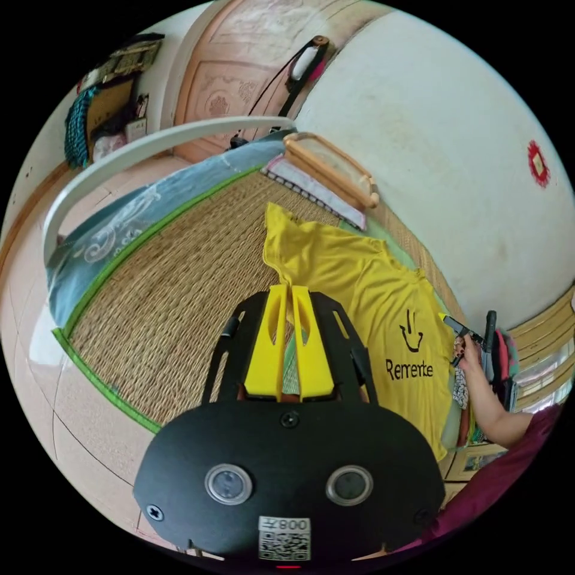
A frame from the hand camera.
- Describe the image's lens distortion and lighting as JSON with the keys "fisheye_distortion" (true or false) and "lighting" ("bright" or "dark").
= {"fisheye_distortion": true, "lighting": "bright"}
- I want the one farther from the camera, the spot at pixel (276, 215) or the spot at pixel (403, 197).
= spot at pixel (403, 197)
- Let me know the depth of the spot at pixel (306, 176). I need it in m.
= 0.748
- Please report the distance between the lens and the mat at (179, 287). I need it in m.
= 0.356
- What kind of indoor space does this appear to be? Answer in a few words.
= A bedroom in a home
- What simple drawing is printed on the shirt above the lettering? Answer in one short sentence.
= A black smiley face is printed above the lettering.
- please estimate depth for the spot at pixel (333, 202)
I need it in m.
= 0.772
